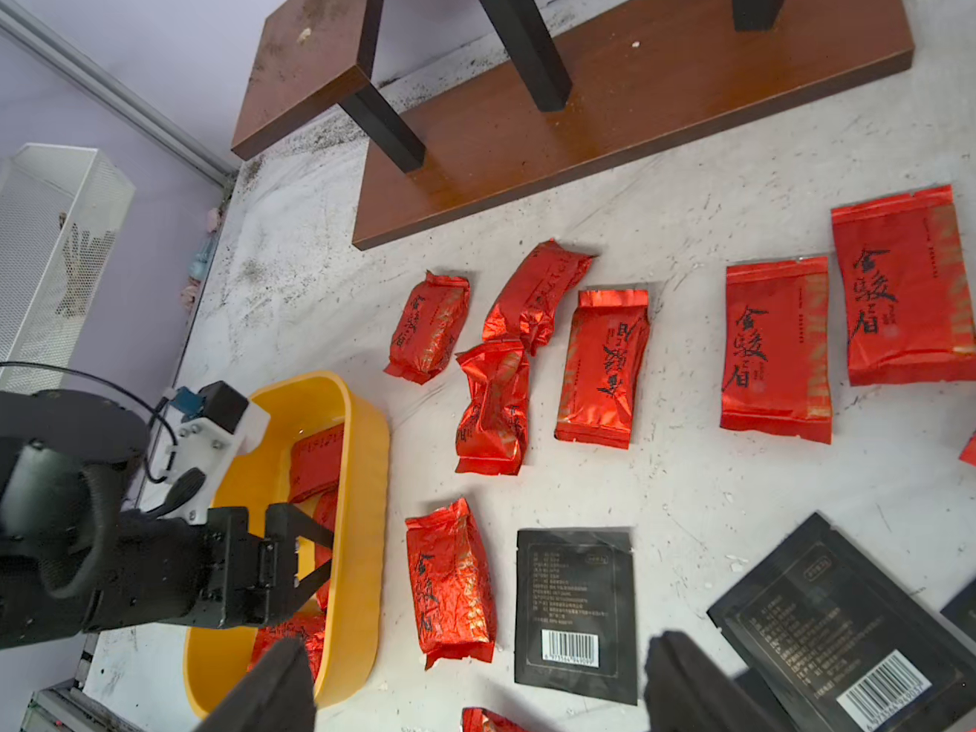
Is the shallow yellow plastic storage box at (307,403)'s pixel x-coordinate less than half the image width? Yes.
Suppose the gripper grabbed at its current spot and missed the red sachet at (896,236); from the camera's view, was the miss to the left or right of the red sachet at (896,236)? Left.
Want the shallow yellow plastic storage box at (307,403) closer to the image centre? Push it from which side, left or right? Left.
